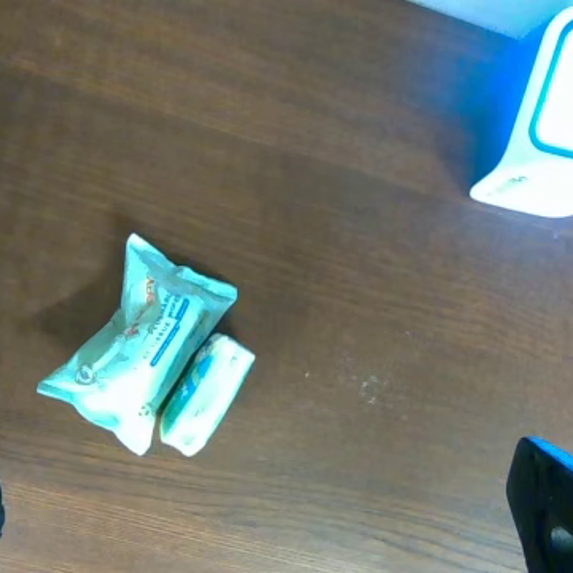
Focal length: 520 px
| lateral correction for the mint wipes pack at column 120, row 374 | left by 0.085 meters |
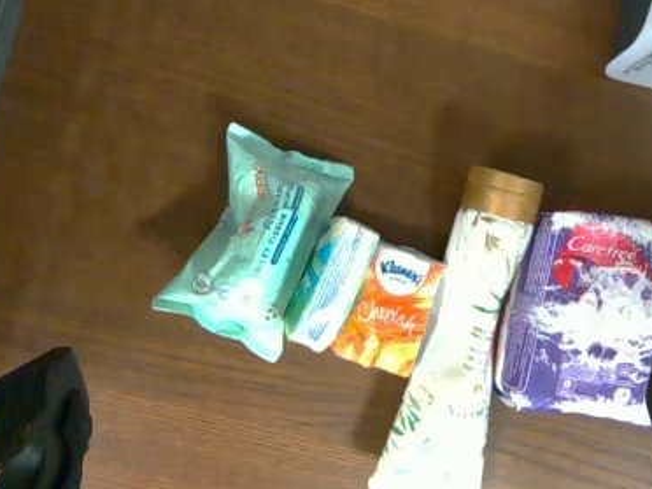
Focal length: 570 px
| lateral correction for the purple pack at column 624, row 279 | right by 0.150 meters |
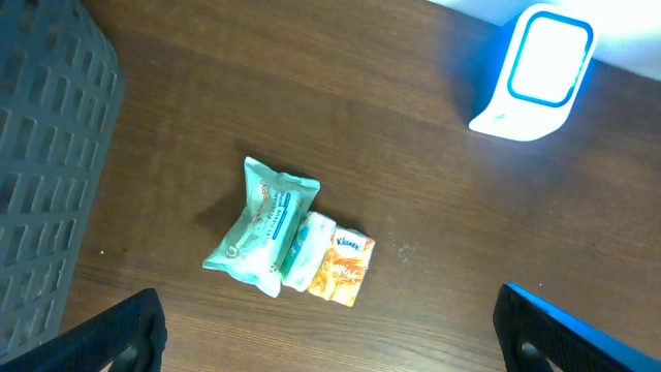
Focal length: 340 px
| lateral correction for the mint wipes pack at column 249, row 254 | left by 0.078 meters |
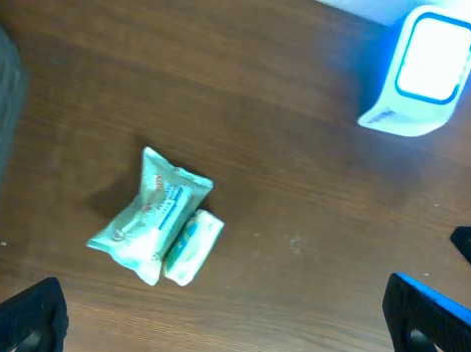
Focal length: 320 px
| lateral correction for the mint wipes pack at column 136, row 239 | left by 0.089 meters |
